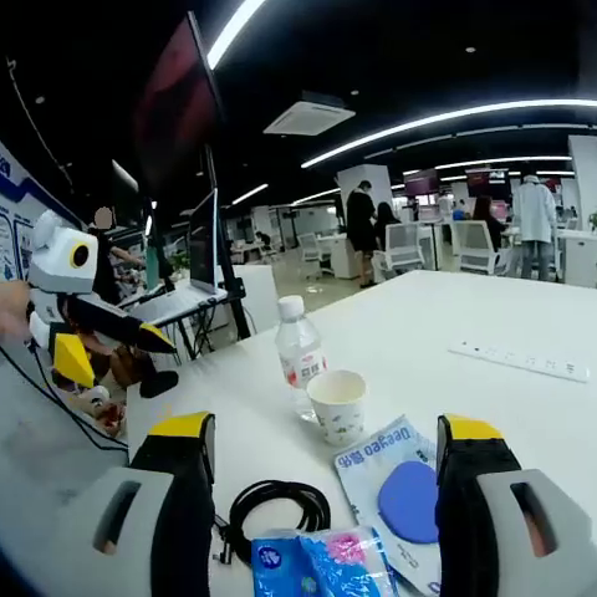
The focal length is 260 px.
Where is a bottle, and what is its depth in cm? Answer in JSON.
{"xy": [299, 341], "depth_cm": 31.7}
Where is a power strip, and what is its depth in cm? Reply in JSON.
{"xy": [544, 366], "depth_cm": 32.5}
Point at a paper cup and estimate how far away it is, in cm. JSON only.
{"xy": [337, 392], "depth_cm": 31.0}
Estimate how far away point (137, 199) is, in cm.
127.6
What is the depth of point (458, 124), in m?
3.489
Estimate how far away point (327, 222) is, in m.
5.606
